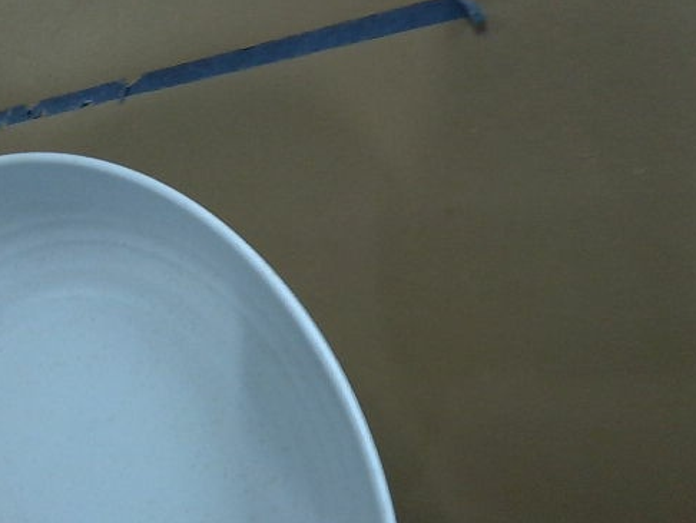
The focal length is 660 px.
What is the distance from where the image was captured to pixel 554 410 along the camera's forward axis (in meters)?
0.24

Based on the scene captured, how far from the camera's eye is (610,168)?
0.766 ft

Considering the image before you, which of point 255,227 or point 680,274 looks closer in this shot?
point 680,274

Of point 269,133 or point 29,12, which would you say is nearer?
point 269,133

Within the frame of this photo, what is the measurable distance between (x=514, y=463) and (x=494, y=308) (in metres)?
0.06

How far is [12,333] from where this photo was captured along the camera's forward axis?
0.22 m

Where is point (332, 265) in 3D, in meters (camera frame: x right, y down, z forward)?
(-0.006, 0.002, 0.283)

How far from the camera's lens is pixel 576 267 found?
0.24 meters

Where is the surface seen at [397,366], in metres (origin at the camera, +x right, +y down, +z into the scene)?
(0.020, 0.043, 0.270)

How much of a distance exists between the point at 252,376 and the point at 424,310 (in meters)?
0.07

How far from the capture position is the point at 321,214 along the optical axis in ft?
0.94

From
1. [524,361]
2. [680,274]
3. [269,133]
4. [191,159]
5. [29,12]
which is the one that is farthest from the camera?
[29,12]

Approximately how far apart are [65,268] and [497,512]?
0.18 meters

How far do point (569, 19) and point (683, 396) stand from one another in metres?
0.14

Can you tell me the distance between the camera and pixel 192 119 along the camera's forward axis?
1.040 feet

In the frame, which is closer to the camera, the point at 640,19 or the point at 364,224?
the point at 640,19

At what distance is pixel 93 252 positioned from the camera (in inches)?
9.35

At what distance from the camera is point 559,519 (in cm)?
24.4

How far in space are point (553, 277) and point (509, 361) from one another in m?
0.04

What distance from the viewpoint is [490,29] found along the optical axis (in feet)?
0.82

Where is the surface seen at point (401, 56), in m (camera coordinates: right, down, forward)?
(0.022, -0.083, 0.268)

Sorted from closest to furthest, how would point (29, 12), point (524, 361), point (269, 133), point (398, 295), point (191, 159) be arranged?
point (524, 361) → point (398, 295) → point (269, 133) → point (191, 159) → point (29, 12)

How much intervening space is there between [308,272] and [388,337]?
45 mm
